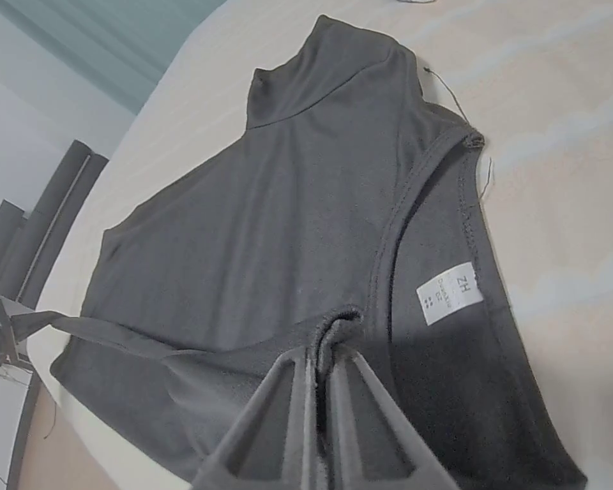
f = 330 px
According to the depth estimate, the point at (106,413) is 0.29 metres from the camera.
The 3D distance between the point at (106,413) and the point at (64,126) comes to 2.49 metres.
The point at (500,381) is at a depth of 0.12 metres.
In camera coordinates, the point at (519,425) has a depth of 0.11 metres.
